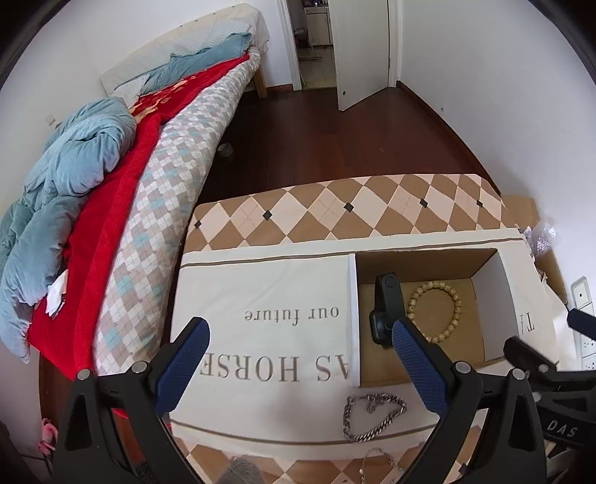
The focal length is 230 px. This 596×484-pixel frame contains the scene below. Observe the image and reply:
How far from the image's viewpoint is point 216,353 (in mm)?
241

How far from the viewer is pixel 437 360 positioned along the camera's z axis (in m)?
0.068

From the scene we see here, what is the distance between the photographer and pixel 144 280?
31.2 cm

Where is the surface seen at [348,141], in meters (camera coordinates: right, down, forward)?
(0.266, -0.612, 1.133)

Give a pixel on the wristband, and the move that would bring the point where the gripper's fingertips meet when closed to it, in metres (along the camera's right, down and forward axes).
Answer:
(386, 311), offset (0.081, 0.021, 0.068)

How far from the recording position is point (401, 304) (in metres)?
0.196

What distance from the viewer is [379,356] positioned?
0.707ft

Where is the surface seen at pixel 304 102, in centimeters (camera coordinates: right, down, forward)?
(3.9, -115.4, 148.2)

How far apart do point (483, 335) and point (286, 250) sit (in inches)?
11.12

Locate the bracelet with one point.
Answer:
(436, 313)

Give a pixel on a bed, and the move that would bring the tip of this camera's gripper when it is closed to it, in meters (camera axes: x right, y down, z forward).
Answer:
(112,186), offset (-0.442, -0.190, 0.257)

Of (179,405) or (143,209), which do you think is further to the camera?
(143,209)

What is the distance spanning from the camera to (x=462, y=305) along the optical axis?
22.5 centimetres

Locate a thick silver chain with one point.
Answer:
(373, 417)

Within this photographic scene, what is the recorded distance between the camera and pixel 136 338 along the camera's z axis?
0.878 feet

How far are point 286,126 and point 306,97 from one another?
515 mm

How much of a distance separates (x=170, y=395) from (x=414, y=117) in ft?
5.752

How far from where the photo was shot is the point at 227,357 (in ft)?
0.779

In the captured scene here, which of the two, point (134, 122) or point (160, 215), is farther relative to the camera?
point (134, 122)

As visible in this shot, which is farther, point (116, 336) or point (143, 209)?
point (143, 209)

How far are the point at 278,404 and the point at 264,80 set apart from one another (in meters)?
2.154
